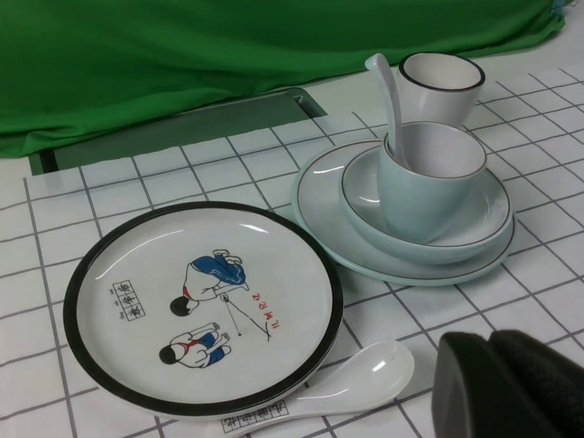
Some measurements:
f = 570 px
(1) What is the depth value of the spot at (187, 139)? A rough figure will do. Write numbers in words.
Solution: Fifty-six centimetres
(2) At what distance from the camera does the spot at (232, 164) appear? A rough figure will do. Write numbers in words.
Solution: Fifty-three centimetres
(3) Could you estimate how far the spot at (328, 219) is from the camera? A rough figure will do. Write numbers in words.
Solution: Forty-seven centimetres
(4) Tell me the distance from the viewpoint to the spot at (33, 13). A rough figure will do. Write numbers in words.
Solution: Forty-nine centimetres
